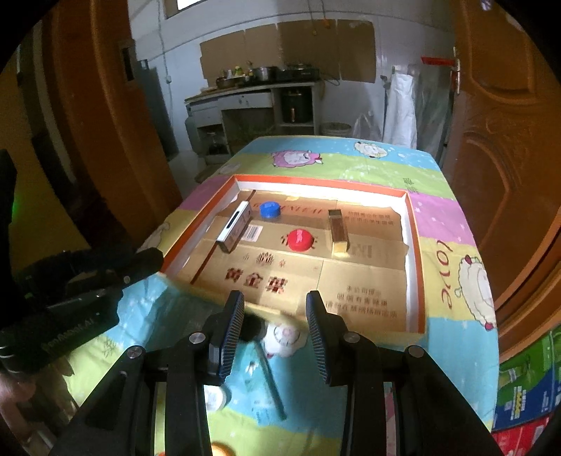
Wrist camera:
### camera to point x=373, y=260 distance pls
[cm]
I'd estimate 24.0cm.

### At what distance from the camera does point x=436, y=164 appear? [cm]
Approximately 42.2cm.

### What distance separates point x=295, y=71 from the camera? [cm]
Maybe 125.3cm.

### Which is nearer to the camera, would you say: point x=394, y=248 or point x=458, y=187?
Point x=394, y=248, I think.

